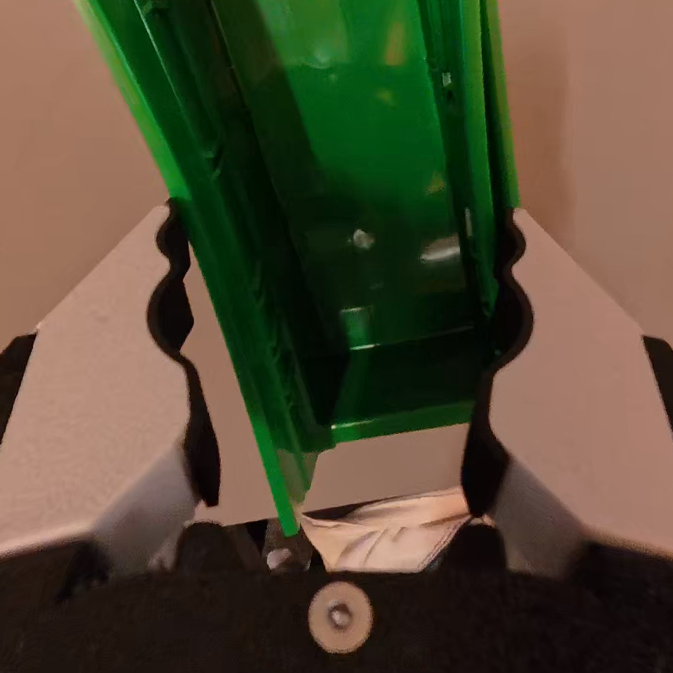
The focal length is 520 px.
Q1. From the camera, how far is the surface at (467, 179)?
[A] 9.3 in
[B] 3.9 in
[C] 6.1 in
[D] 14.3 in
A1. [C] 6.1 in

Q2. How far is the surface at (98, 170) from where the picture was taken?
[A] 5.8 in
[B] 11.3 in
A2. [B] 11.3 in

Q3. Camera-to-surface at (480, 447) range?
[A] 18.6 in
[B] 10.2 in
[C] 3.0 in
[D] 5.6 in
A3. [C] 3.0 in

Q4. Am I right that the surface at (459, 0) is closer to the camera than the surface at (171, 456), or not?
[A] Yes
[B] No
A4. [B] No

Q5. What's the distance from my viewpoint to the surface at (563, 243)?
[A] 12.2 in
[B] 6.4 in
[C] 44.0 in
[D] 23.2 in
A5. [A] 12.2 in

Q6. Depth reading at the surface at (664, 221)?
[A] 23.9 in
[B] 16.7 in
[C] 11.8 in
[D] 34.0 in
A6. [C] 11.8 in

